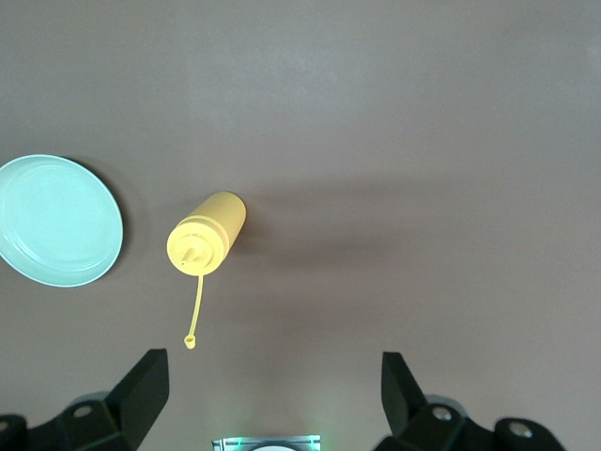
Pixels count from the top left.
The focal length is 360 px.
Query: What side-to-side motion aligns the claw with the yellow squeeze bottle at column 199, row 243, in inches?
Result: 3.7 inches to the left
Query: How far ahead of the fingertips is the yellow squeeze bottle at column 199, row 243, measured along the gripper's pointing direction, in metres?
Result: 0.220 metres
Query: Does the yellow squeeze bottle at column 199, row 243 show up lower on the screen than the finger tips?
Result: no
